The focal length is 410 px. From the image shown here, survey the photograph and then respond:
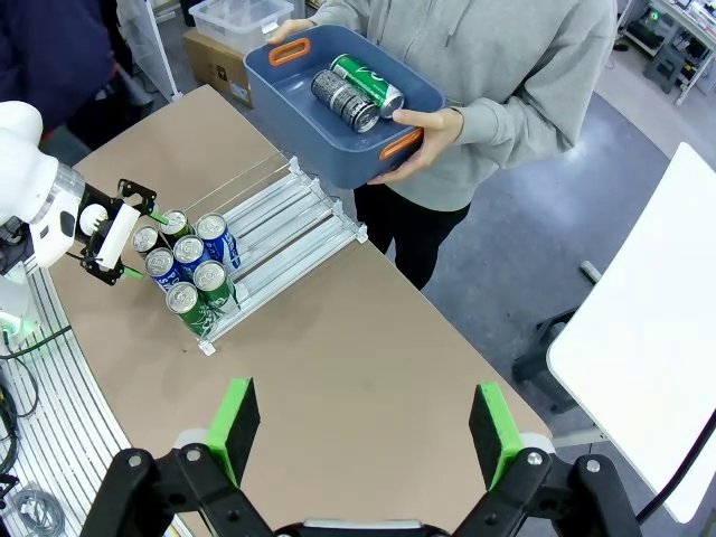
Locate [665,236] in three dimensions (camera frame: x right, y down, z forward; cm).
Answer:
(84.7, -11.7, 87.2)

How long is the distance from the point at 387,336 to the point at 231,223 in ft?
1.263

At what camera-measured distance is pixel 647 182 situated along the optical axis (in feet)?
7.153

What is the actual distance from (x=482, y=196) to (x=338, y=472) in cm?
169.4

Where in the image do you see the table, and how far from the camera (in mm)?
(369, 336), 714 mm

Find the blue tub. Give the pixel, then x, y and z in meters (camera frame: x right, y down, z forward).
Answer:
(346, 167), at (-0.014, -0.145, 0.507)

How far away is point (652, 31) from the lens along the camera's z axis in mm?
2990

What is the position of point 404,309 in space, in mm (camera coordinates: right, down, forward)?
(88, 56, 740)

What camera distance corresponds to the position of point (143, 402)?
633 mm

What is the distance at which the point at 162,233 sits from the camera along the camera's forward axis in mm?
639

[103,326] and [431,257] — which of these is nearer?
[103,326]

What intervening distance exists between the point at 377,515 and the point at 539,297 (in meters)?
1.485

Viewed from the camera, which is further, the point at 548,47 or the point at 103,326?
the point at 103,326

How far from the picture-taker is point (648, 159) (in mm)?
2285

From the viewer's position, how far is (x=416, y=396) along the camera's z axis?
674mm

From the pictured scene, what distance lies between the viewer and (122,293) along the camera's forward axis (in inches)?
28.17

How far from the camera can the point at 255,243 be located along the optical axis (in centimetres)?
77.0

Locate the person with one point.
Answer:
(491,67)

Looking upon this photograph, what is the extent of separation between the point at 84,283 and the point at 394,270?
2.139ft

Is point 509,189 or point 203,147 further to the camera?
point 509,189
